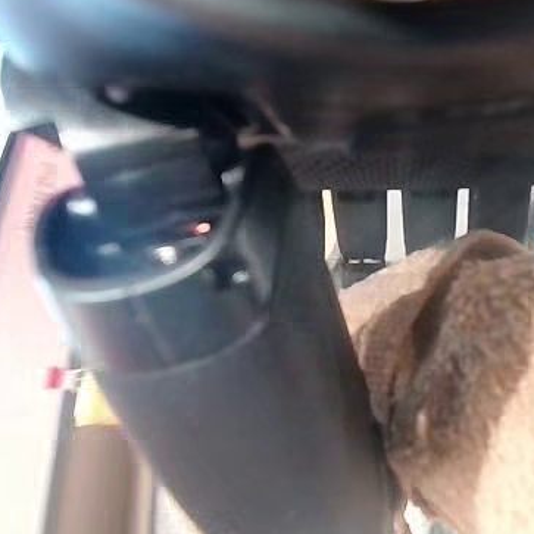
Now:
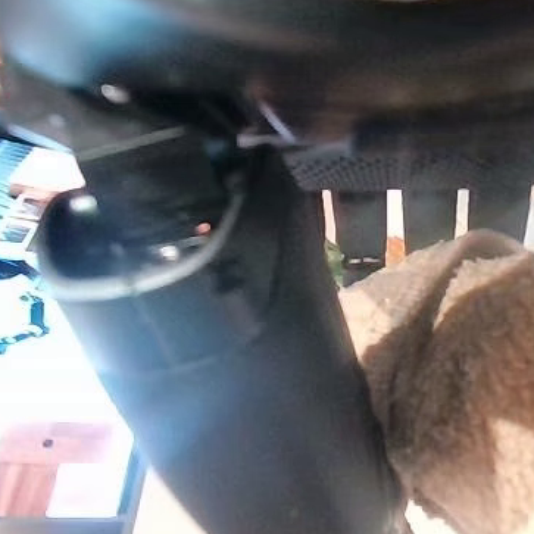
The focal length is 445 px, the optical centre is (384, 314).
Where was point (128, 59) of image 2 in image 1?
on the gripper
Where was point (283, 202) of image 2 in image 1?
on the gripper
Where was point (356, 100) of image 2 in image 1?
on the gripper
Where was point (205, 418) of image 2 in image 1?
moved
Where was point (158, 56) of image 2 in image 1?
on the gripper
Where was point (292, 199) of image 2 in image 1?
on the gripper
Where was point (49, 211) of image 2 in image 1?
on the gripper
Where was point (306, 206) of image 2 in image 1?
on the gripper
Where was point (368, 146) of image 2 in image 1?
on the gripper
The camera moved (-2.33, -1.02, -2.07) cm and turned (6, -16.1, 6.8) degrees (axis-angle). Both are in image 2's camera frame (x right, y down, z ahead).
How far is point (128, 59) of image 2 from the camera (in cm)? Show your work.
In image 1: it moves with the camera, so can't triangulate
Estimated depth: about 4.5 cm
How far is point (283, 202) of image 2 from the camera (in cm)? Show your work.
In image 1: it moves with the camera, so can't triangulate
Estimated depth: about 5.7 cm
